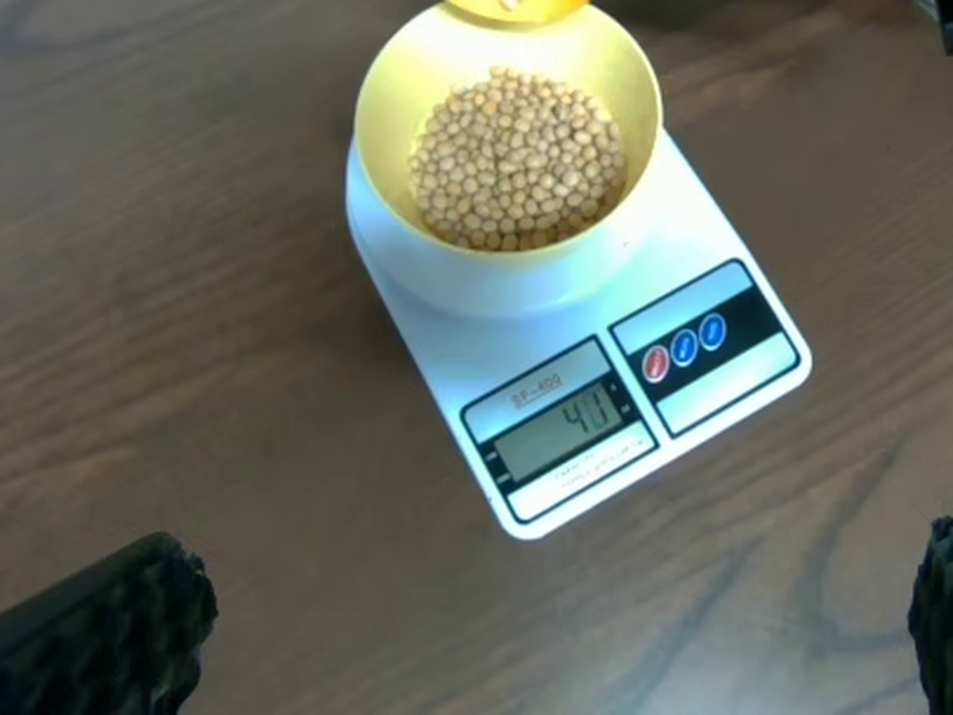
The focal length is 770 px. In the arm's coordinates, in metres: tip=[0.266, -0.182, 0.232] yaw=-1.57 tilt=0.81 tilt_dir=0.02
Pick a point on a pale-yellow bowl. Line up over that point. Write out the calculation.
Pale-yellow bowl: at (441, 55)
Spot straight below the gripper: (572, 586)
Offset right in the image ~ -0.056 m
Offset up in the image ~ 0.213 m
Image right, in the arm's axes = (cos(yaw), sin(yaw)) = (cos(-1.57), sin(-1.57)) = (0.001, -1.000)
Image up, in the arm's axes = (-sin(yaw), cos(yaw)) = (1.000, 0.001)
Move = offset right * image right + offset up * image up = -0.056 * (0.001, -1.000) + 0.213 * (1.000, 0.001) = (0.213, 0.056) m
Target = tip + move = (0.266, -0.182) + (0.213, 0.056) = (0.479, -0.126) m
Distance to move = sqrt(0.213**2 + 0.056**2) = 0.220 m
Lined up to begin with (within 0.02 m)? 0.220 >= 0.02, so no
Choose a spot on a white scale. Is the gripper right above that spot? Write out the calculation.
White scale: at (587, 384)
Spot straight below the gripper: (572, 586)
Offset right in the image ~ 0.006 m
Offset up in the image ~ 0.082 m
Image right, in the arm's axes = (cos(yaw), sin(yaw)) = (cos(-1.57), sin(-1.57)) = (0.001, -1.000)
Image up, in the arm's axes = (-sin(yaw), cos(yaw)) = (1.000, 0.001)
Move = offset right * image right + offset up * image up = 0.006 * (0.001, -1.000) + 0.082 * (1.000, 0.001) = (0.082, -0.006) m
Target = tip + move = (0.266, -0.182) + (0.082, -0.006) = (0.348, -0.188) m
Distance to move = sqrt(0.082**2 + (-0.006)**2) = 0.082 m
Lined up (within 0.02 m)? 0.082 >= 0.02, so no
